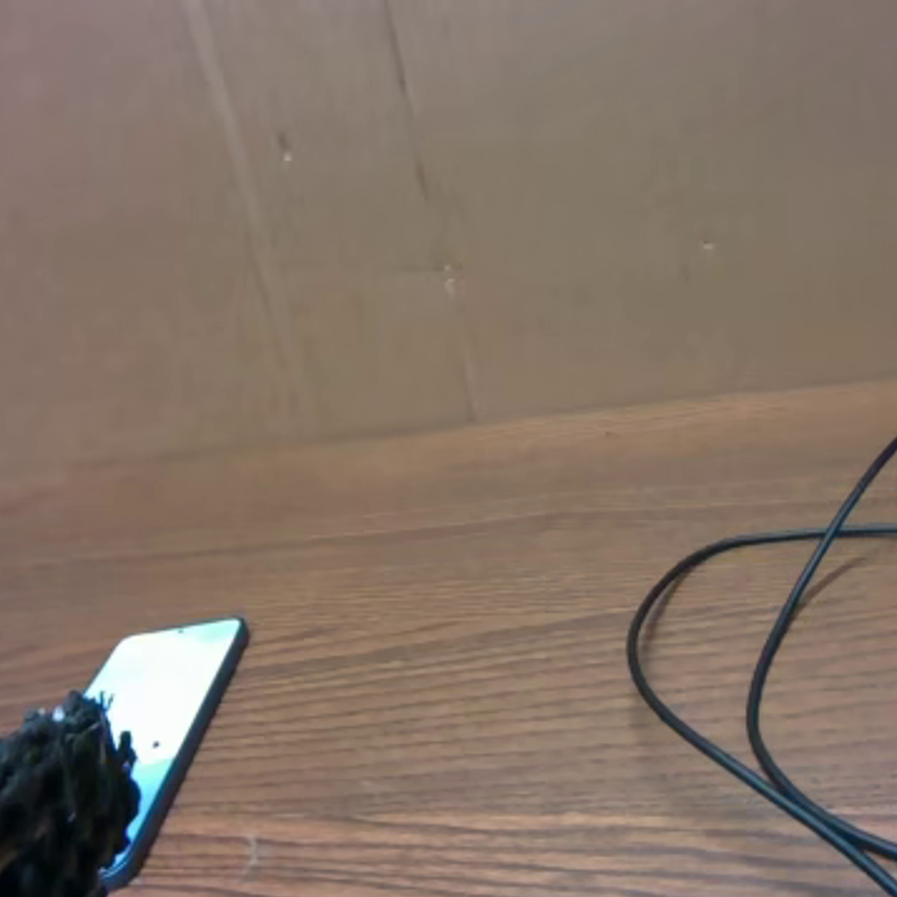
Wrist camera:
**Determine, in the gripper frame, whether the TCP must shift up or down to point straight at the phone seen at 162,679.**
down

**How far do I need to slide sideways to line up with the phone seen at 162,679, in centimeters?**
left 19.2

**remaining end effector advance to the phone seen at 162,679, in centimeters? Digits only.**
25.1

